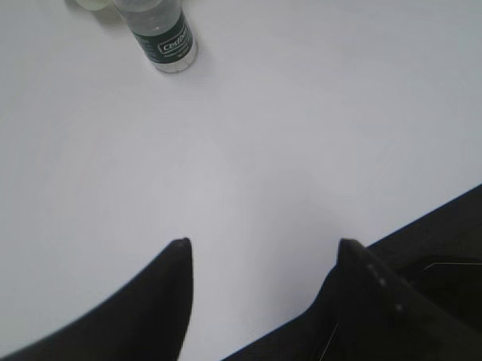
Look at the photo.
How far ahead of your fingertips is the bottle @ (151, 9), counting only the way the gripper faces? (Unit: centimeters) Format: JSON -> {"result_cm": 29.8}
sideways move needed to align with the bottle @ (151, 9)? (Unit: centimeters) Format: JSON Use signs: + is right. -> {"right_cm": -10.2}
